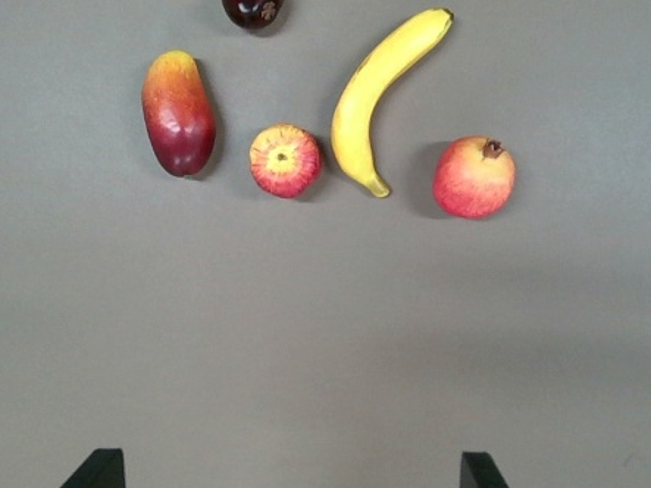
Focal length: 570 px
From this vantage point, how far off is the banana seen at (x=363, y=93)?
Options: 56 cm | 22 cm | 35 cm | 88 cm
56 cm

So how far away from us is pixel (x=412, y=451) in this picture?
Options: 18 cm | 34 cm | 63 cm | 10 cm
63 cm

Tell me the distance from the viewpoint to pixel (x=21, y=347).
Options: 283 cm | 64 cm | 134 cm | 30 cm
64 cm

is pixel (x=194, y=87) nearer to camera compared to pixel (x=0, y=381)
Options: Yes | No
Yes

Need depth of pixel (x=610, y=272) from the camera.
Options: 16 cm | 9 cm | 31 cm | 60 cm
60 cm

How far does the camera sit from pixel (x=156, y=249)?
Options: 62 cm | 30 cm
62 cm

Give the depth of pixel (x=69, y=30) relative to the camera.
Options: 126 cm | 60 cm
60 cm

